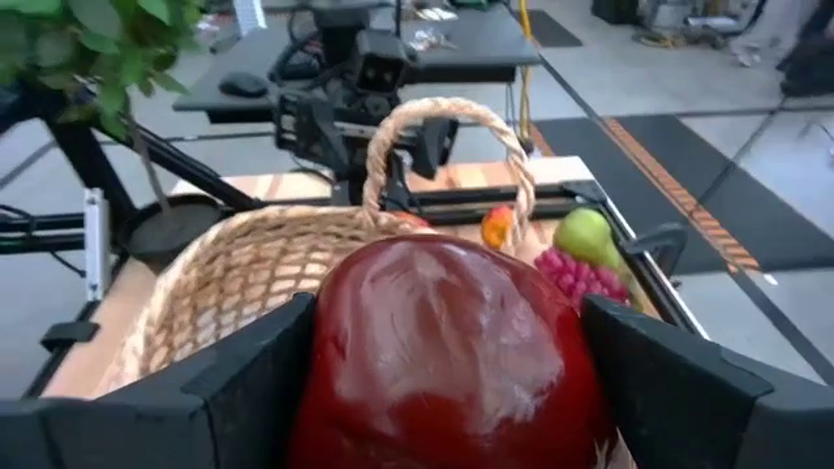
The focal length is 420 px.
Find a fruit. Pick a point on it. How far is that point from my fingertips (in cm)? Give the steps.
Where the fingertips would meet: pixel (454, 309), depth ≈ 10.9 cm
Fruit: pixel (452, 384), depth ≈ 7.5 cm
Forward = object depth − fingertip depth = 7.5 − 10.9 = -3.4 cm
Right of the fingertips ≈ -0.4 cm
Down from the fingertips ≈ 0.8 cm
Total distance = √(forward² + right² + down²) = √((-3.4)² + (-0.4)² + 0.8²) = 3.5 cm
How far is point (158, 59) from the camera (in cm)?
38.5
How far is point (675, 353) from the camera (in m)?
0.073
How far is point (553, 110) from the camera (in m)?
2.938
